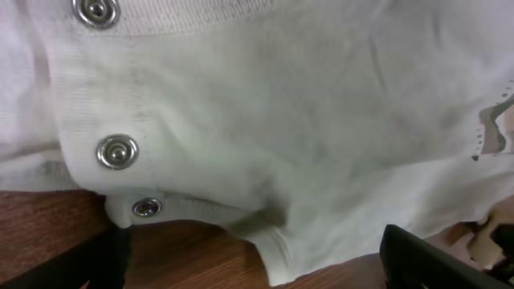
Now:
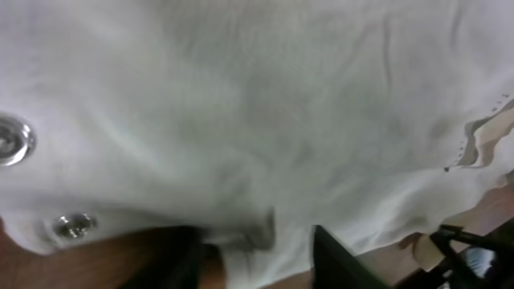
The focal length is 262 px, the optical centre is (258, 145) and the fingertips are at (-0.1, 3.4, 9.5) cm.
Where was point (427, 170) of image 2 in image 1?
[445, 159]
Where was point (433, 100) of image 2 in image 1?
[435, 97]
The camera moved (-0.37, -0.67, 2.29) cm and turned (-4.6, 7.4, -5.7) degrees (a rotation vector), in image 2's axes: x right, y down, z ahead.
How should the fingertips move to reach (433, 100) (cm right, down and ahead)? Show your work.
In image 1: (435, 97)
Lens distortion: small
Corrected for the turn = (435, 97) rotated by (4.6, -7.4, 5.7) degrees = (396, 95)
Shift in x = 396 − 433 = -37 px
Pixels from centre = 396 − 258 = 138 px
Depth = (focal length × move right − pixels from centre × move ahead) / shift = (262 × (-0.37) − 138 × 2.29) / (-37) = (-96.94 − 316.02) / (-37) = -412.96 / (-37) = 11.2 cm
Right of the camera = (x − centre x) × depth / focal length = (433 − 258) × 11.2 / 262 = 7.5 cm
Down from the camera = (y − centre y) × depth / focal length = (100 − 145) × 11.2 / 262 = -1.9 cm
From the fingertips = (right, down, depth) − fingertips = (7.5, -1.9, 11.2) − (-0.1, 3.4, 9.5) = (7.6, -5.3, 1.7) cm
Between the fingers? no
